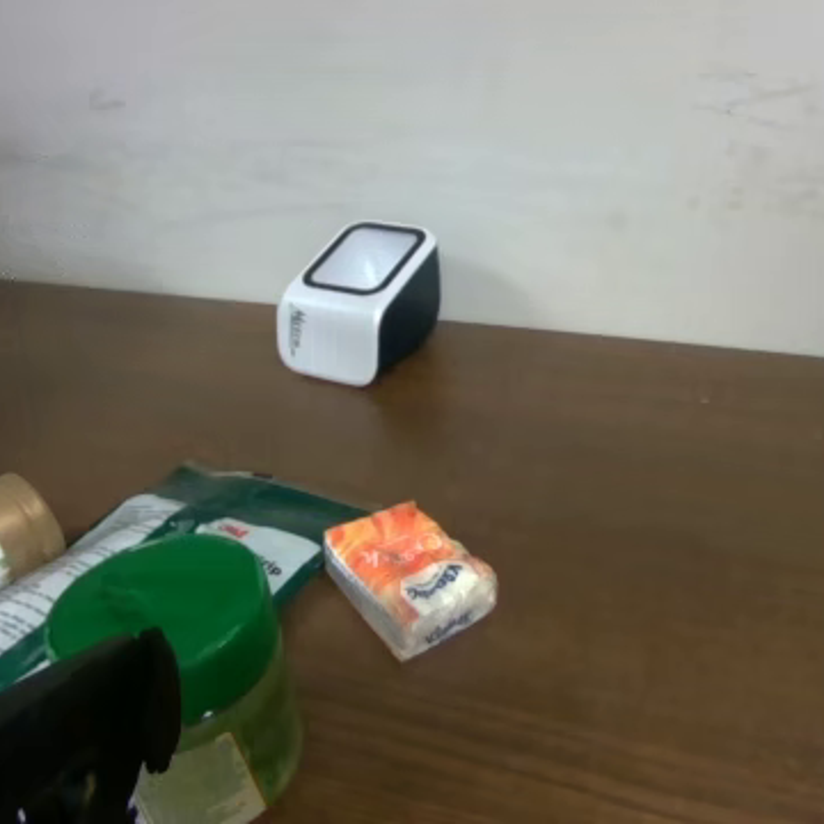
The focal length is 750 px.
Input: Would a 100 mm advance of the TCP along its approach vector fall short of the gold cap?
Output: yes
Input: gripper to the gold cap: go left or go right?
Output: left
